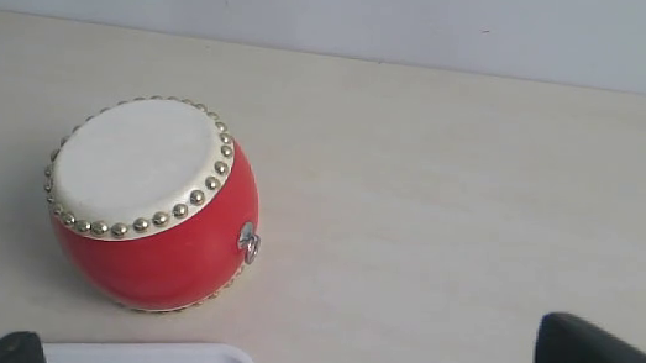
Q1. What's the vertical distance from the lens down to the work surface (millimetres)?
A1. It's 370 millimeters up.

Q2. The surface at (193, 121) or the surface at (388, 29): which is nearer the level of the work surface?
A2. The surface at (388, 29) is lower.

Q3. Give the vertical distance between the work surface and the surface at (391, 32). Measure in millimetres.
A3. It's 32 millimeters up.

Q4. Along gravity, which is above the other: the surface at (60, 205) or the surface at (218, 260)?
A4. The surface at (60, 205) is higher.

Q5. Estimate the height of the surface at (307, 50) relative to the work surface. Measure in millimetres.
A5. It's 0 millimeters up.

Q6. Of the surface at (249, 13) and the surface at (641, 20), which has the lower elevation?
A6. The surface at (249, 13) is lower.

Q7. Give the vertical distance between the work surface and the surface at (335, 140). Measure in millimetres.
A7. Its height is 0 millimeters.

